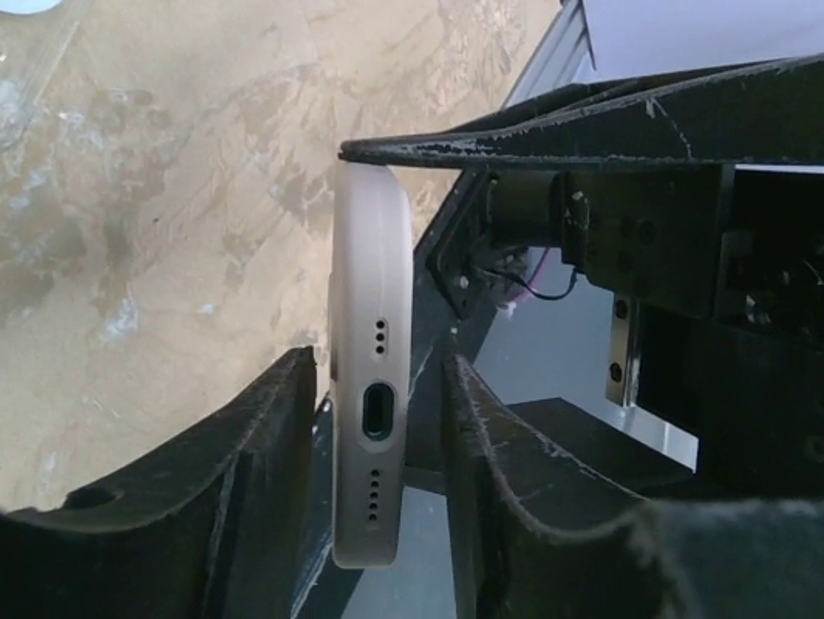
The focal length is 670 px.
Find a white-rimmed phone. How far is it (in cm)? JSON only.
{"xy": [371, 205], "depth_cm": 11.4}
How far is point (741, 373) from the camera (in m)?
0.156
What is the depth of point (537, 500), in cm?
7.0
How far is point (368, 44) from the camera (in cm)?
42.9
